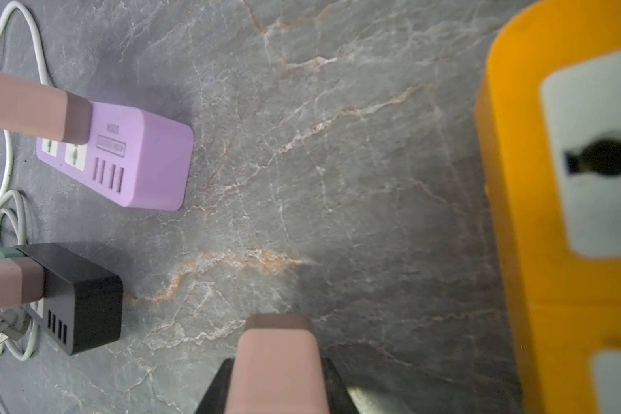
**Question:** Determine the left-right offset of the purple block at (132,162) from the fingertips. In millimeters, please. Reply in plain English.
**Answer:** The left/right displacement of the purple block at (132,162) relative to the tool tip is 71 millimeters left.

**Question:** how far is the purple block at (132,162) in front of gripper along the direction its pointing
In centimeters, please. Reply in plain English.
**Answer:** Counting only the direction the gripper points, the purple block at (132,162) is ahead of the jaw tips by 7.5 centimeters.

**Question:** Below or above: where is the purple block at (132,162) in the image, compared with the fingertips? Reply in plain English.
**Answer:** In the image, the purple block at (132,162) is above the fingertips.

